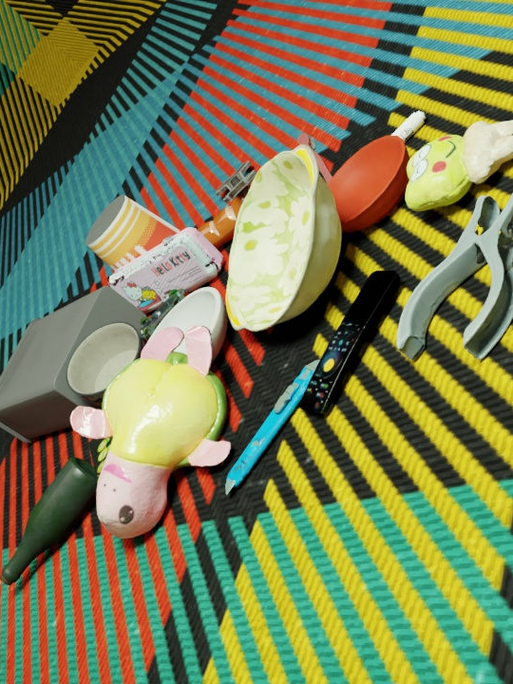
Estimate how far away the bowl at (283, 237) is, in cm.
92.1
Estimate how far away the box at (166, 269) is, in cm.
121.7
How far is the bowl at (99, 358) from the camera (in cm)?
114.9
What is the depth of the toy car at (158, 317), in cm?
117.4
